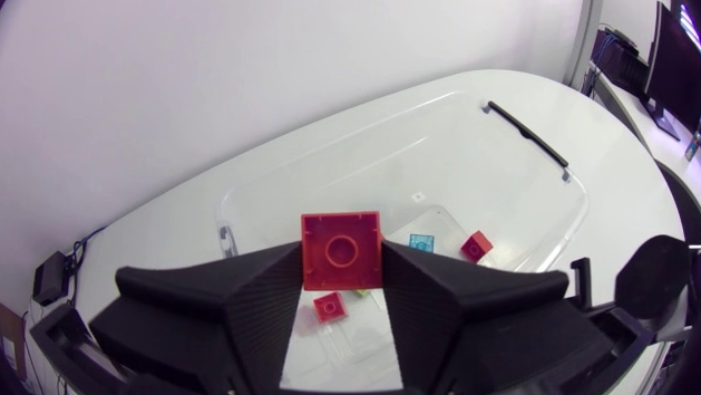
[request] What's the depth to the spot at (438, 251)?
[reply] Approx. 324 mm
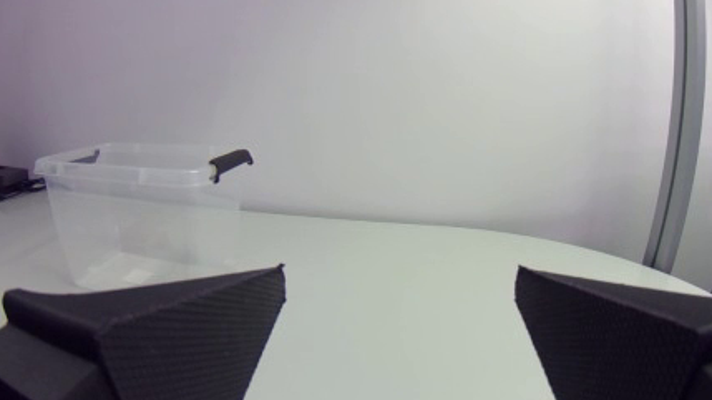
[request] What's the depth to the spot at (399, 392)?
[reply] Approx. 315 mm
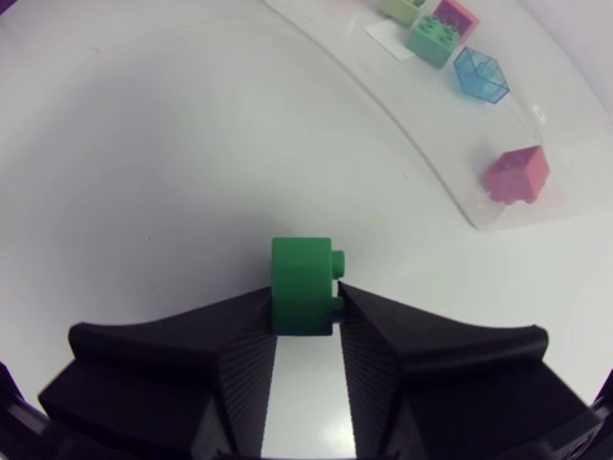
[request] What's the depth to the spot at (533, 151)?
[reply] Approx. 125 mm
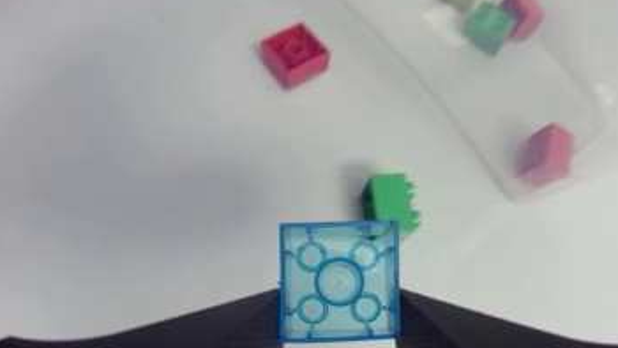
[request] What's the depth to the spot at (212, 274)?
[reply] Approx. 250 mm
